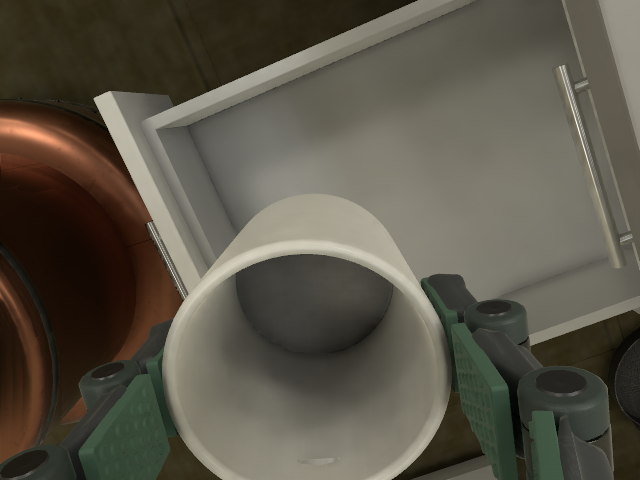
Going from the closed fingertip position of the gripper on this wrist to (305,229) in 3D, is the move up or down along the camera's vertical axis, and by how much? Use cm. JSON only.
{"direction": "up", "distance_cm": 3.8}

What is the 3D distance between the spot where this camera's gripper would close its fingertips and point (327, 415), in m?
0.04

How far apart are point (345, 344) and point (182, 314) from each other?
4.39 inches

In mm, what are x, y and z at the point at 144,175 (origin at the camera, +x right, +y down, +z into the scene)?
(-160, -59, 496)

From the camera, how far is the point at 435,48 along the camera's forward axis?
0.60 metres

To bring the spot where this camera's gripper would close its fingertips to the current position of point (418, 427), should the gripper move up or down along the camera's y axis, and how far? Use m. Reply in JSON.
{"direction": "down", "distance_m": 0.019}

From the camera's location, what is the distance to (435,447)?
42.09 inches

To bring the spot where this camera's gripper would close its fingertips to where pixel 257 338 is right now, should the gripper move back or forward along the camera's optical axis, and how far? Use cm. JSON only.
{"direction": "forward", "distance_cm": 6.8}

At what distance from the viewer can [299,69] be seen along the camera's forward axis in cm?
52.4

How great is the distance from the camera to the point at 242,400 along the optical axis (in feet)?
0.62

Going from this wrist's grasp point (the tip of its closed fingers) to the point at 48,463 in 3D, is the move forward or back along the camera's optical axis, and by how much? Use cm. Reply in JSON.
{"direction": "back", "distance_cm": 5.8}

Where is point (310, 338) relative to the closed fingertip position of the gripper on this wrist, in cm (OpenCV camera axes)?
(-0.1, 0.9, 7.5)

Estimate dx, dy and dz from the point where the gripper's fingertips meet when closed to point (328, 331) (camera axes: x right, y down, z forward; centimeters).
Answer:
(0.7, 0.5, 7.4)

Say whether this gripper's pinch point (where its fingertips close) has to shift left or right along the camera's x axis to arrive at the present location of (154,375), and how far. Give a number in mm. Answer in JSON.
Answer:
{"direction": "left", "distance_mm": 43}

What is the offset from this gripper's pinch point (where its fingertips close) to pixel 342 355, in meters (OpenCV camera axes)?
(0.013, 0.015, 0.071)

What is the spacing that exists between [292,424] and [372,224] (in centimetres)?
7.6

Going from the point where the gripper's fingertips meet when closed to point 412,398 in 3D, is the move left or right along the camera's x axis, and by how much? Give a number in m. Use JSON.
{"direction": "right", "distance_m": 0.032}

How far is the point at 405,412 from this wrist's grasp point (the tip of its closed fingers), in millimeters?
35

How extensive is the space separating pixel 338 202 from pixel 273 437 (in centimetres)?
8.9

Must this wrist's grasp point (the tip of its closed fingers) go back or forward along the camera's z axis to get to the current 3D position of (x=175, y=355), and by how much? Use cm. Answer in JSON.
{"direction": "back", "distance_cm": 1.8}
